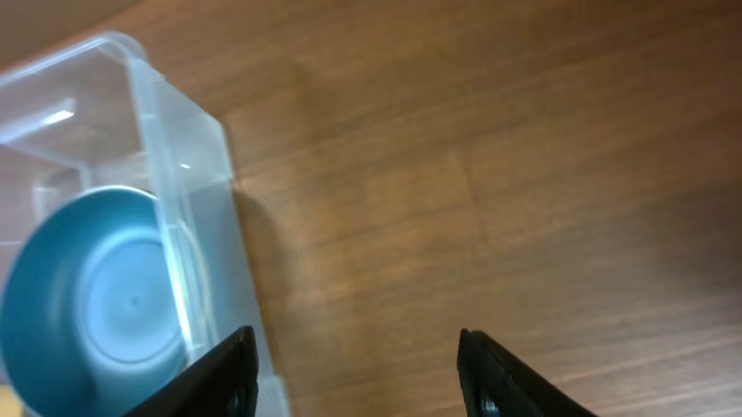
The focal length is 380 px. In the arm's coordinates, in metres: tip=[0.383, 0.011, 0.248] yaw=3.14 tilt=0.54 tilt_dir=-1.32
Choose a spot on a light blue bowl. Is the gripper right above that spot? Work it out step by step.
Light blue bowl: pixel (91, 339)
Spot straight below the gripper: (410, 270)
Offset right in the image ~ -0.317 m
Offset up in the image ~ -0.073 m
Image right, in the arm's axes = (cos(yaw), sin(yaw)) = (cos(3.14), sin(3.14)) = (-1.000, 0.002)
Image up, in the arm's axes = (-sin(yaw), cos(yaw)) = (-0.002, -1.000)
Move = offset right * image right + offset up * image up = -0.317 * (-1.000, 0.002) + (-0.073) * (-0.002, -1.000) = (0.317, 0.072) m
New position = tip + move = (0.383, 0.011) + (0.317, 0.072) = (0.700, 0.083) m
Length of the move = sqrt(0.317**2 + 0.072**2) = 0.325 m
Lined up (within 0.02 m)? 0.325 >= 0.02, so no
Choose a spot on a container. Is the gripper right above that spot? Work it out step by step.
Container: pixel (104, 129)
Spot straight below the gripper: (410, 270)
Offset right in the image ~ -0.286 m
Offset up in the image ~ 0.133 m
Image right, in the arm's axes = (cos(yaw), sin(yaw)) = (cos(3.14), sin(3.14)) = (-1.000, 0.002)
Image up, in the arm's axes = (-sin(yaw), cos(yaw)) = (-0.002, -1.000)
Move = offset right * image right + offset up * image up = -0.286 * (-1.000, 0.002) + 0.133 * (-0.002, -1.000) = (0.286, -0.134) m
New position = tip + move = (0.383, 0.011) + (0.286, -0.134) = (0.669, -0.123) m
Length of the move = sqrt(0.286**2 + (-0.134)**2) = 0.316 m
Lined up (within 0.02 m)? 0.316 >= 0.02, so no
